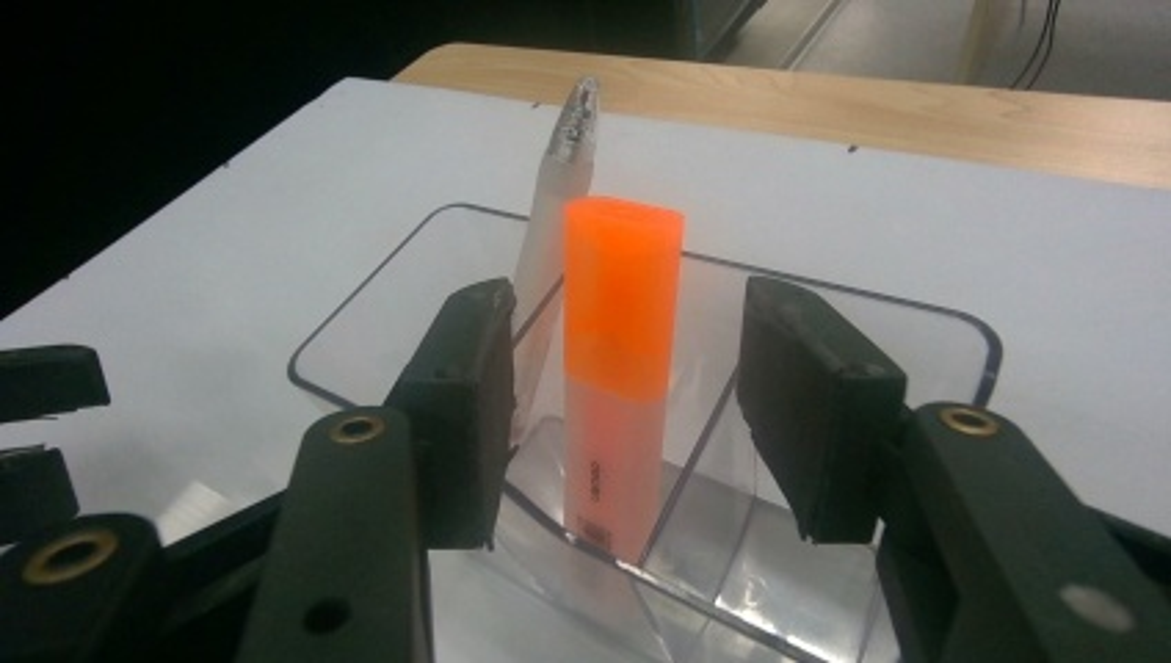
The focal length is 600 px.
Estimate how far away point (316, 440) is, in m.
0.070
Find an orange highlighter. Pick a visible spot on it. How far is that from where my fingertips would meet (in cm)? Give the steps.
Where the fingertips would meet: pixel (632, 366), depth: about 11.2 cm
Orange highlighter: pixel (622, 236), depth: about 11.7 cm
Ahead = object depth - fingertip depth = 11.7 - 11.2 = 0.5 cm
Right of the fingertips: about -0.1 cm
Down from the fingertips: about -2.5 cm
Total distance = sqrt(ahead^2 + right^2 + down^2) = sqrt(0.5^2 + (-0.1)^2 + (-2.5)^2) = 2.6 cm
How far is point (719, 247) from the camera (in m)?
0.272
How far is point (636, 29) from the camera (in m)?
1.407
